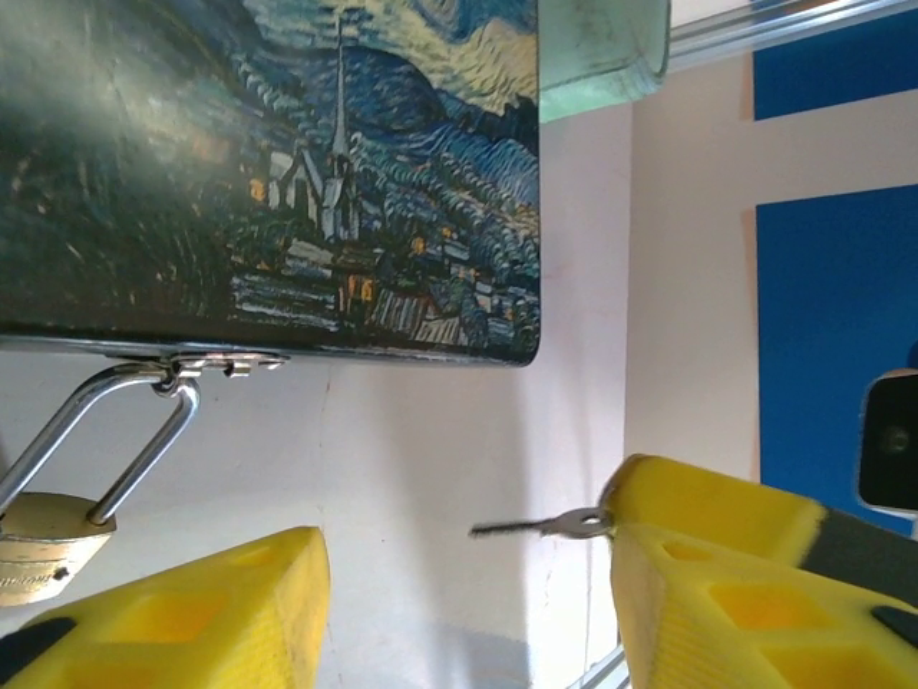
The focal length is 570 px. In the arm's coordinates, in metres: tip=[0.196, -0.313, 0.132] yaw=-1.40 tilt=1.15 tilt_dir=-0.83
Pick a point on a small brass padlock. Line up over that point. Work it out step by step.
Small brass padlock: pixel (43, 543)
Going straight down, the gripper lands at: (85, 492)
Gap right in the picture ≈ -0.020 m
Gap up in the picture ≈ -0.006 m
Picture right, in the arm's axes = (cos(yaw), sin(yaw)) = (cos(-1.40), sin(-1.40)) = (0.170, -0.985)
Picture up, in the arm's axes = (-sin(yaw), cos(yaw)) = (0.985, 0.170)
Move = gap right * picture right + gap up * picture up = -0.020 * (0.170, -0.985) + (-0.006) * (0.985, 0.170) = (-0.009, 0.019) m
Goal = tip + move = (0.196, -0.313) + (-0.009, 0.019) = (0.187, -0.294) m
Length of the move = sqrt((-0.009)^2 + 0.019^2) = 0.021 m
Lined up before the move (within 0.02 m)? 0.021 >= 0.02, so no
